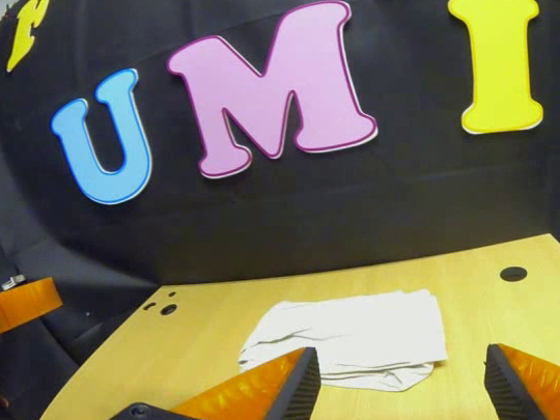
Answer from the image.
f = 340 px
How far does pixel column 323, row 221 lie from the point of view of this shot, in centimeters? Maybe 68.9 cm.
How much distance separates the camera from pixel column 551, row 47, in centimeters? Estimated at 36.3 cm.
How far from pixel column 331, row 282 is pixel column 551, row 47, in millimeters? Best guess: 718 mm.
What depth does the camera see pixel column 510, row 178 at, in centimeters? About 51.2 cm from the camera.
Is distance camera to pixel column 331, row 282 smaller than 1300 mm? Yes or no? yes
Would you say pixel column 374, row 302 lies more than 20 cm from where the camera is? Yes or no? yes
